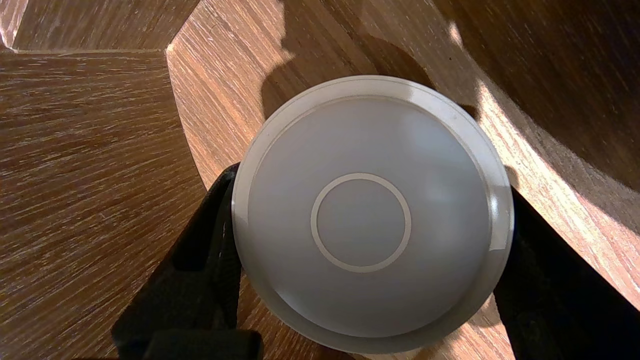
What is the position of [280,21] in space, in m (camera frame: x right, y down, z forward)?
(-0.018, -0.070, 0.140)

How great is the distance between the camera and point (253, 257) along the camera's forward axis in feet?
0.279

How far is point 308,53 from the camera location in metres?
0.141

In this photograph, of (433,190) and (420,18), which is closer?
(433,190)

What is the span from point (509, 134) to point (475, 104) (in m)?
0.018

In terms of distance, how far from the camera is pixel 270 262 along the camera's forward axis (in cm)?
8.3

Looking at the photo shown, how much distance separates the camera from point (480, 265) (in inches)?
3.05

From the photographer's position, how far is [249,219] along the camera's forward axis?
0.085 meters

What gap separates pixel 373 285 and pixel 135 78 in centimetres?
14.1

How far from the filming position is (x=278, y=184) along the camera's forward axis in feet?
0.272

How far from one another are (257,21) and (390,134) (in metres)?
0.098

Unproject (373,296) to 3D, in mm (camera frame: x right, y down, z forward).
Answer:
(13, 29, 81)

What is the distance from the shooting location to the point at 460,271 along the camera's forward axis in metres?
0.077

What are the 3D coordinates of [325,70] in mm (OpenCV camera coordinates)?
(2, -49, 140)

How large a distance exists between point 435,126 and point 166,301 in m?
0.072

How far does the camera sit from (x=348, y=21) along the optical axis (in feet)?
0.436

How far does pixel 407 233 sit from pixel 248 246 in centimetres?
4.1

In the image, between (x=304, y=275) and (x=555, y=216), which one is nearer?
(x=304, y=275)

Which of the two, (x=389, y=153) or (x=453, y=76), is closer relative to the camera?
(x=389, y=153)

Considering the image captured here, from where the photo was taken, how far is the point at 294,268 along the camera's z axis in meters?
0.082
